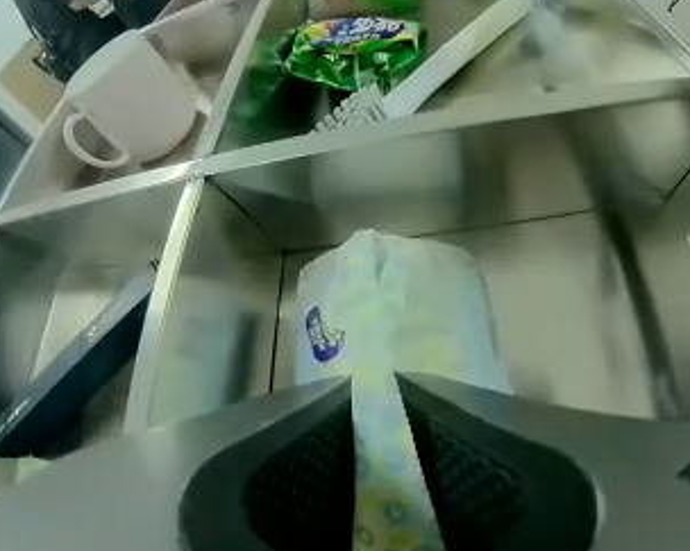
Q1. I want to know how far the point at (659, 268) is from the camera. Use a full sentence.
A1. Looking through the camera, the point at (659, 268) is about 5.3 in away.

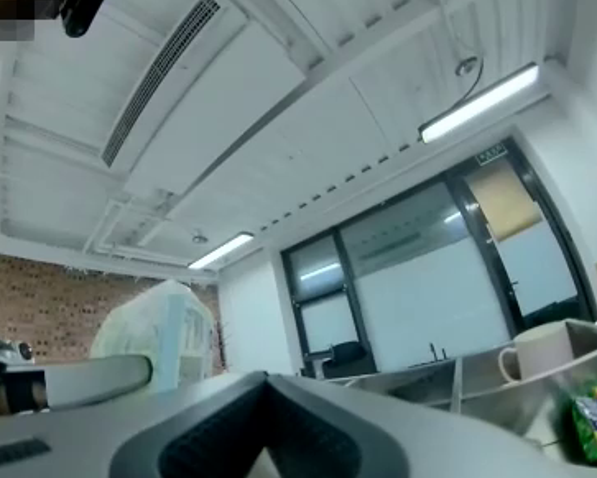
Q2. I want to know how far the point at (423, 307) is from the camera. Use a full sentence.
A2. Looking through the camera, the point at (423, 307) is about 109.8 in away.

